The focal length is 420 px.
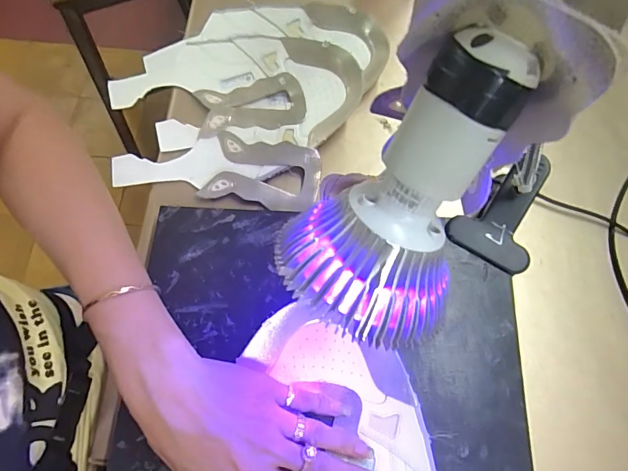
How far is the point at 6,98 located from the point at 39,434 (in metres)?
0.233

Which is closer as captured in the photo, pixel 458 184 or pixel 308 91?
pixel 458 184

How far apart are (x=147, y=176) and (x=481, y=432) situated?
360 mm

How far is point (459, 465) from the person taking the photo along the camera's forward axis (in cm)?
30.6

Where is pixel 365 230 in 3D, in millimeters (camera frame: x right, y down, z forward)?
(22, -2, 175)

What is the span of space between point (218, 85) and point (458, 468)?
1.341ft

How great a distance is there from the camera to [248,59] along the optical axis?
0.443 meters

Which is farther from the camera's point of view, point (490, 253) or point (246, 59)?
point (246, 59)

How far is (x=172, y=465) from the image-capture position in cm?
26.7

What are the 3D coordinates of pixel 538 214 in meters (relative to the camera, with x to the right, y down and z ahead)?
(0.216, -0.021, 0.400)

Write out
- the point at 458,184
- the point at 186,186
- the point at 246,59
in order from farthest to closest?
the point at 246,59, the point at 186,186, the point at 458,184

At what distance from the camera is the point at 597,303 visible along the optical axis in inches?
14.85

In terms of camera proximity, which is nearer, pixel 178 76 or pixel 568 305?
pixel 568 305

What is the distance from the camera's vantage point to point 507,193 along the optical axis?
0.366 meters

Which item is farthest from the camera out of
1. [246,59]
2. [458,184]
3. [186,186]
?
[246,59]

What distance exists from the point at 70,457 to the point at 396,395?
10.34 inches

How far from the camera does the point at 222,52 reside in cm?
44.7

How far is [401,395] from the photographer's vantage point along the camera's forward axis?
304 millimetres

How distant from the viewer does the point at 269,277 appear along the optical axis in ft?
1.145

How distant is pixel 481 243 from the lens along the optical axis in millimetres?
359

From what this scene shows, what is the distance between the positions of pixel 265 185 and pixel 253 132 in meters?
0.061

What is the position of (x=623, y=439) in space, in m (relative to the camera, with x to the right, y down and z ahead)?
(0.254, 0.167, 0.341)

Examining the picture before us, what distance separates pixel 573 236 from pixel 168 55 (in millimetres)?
450
